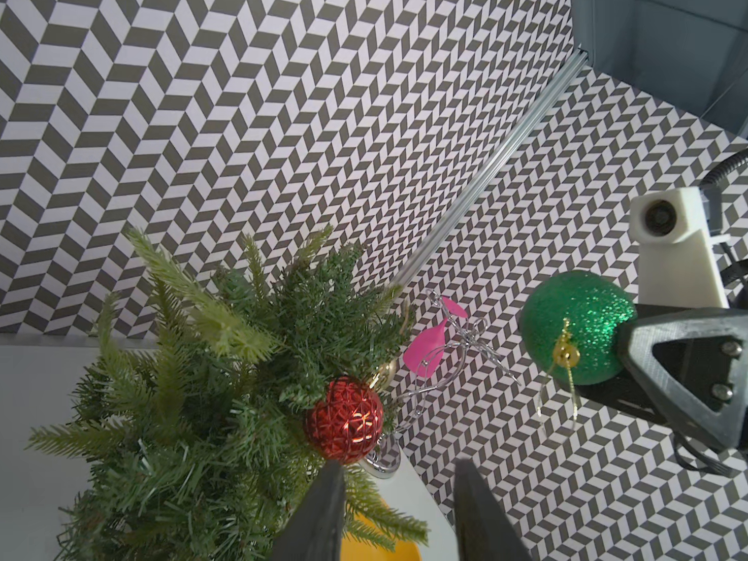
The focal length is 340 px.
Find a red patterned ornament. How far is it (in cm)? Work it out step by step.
Location: (345, 420)
Opposite edges: (320, 401), (375, 444)
Size in the image = √((375 - 320)² + (444 - 401)²) = 70 px
Actual size ≈ 4.6 cm
Depth = focal length · actual size / size in the image = 340 · 4.6 / 70 = 22.3 cm
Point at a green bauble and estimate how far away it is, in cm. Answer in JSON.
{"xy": [579, 297], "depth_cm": 17.0}
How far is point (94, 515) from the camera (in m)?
0.189
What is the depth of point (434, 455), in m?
0.839
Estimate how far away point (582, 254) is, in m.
0.745
